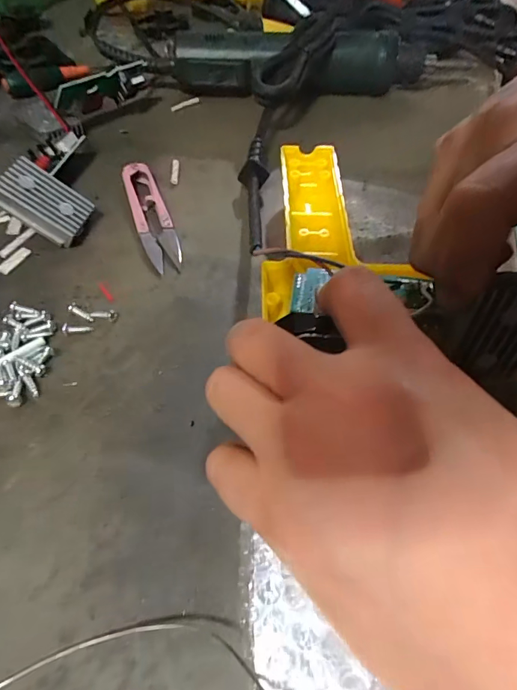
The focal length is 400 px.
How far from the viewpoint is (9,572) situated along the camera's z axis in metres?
0.133

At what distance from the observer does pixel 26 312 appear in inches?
8.01

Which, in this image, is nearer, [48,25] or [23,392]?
[23,392]

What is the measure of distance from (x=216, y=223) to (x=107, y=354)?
4.60 inches

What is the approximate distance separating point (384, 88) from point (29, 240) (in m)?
0.320

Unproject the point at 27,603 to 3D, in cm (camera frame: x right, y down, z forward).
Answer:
(-7.9, 8.9, 12.8)

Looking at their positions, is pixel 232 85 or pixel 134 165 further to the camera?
pixel 232 85

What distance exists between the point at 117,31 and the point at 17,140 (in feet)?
0.726

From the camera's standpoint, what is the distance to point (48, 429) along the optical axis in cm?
16.6

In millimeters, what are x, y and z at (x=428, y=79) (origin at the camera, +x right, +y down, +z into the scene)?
(152, -235, 385)

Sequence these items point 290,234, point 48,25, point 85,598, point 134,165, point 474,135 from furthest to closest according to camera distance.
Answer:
point 48,25 → point 134,165 → point 290,234 → point 474,135 → point 85,598

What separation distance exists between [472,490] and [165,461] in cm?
11.3

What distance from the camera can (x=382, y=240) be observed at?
9.79 inches

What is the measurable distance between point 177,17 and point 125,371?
0.455 m

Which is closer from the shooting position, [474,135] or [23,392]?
[474,135]

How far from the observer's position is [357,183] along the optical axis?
0.285 m

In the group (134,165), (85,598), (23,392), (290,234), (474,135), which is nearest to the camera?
(85,598)

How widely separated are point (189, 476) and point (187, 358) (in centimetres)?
5.9

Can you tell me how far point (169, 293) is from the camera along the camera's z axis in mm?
220

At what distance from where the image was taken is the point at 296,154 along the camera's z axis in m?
0.258

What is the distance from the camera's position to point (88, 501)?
0.487 ft

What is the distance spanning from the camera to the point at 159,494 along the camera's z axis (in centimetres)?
15.1

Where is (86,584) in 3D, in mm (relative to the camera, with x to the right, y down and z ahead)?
(-60, 84, 131)
